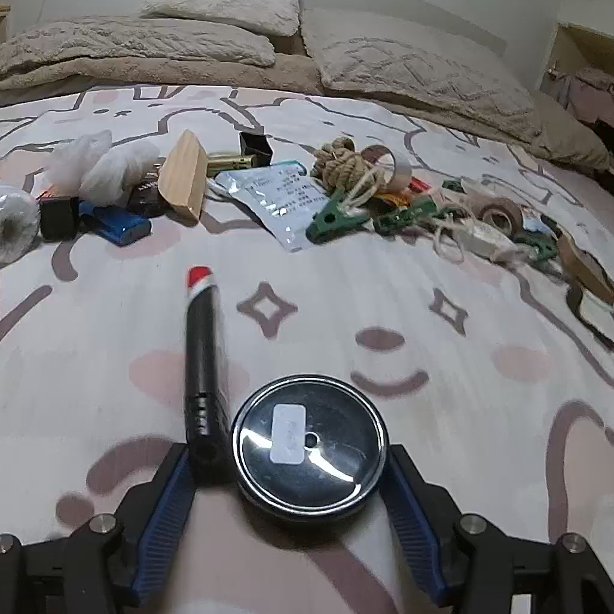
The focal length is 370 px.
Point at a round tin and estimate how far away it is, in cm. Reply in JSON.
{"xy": [309, 440], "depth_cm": 10.9}
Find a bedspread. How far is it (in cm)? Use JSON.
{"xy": [27, 392], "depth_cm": 11.6}
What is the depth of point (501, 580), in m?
0.055
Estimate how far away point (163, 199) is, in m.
0.213
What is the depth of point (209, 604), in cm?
8.2
